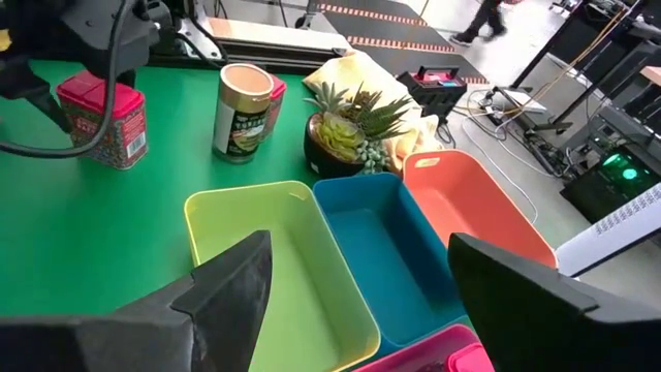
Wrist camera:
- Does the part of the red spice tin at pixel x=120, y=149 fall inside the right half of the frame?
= no
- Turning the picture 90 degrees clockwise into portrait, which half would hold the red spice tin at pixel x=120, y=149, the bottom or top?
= top
